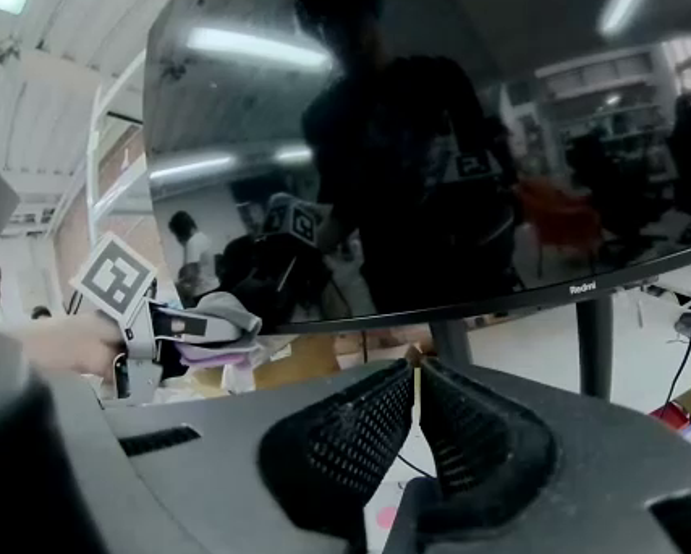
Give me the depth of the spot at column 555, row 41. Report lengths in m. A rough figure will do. About 0.07 m.
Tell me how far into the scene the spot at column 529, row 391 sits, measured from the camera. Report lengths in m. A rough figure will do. About 0.06 m.
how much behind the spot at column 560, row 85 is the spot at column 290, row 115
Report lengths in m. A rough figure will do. About 0.13 m.
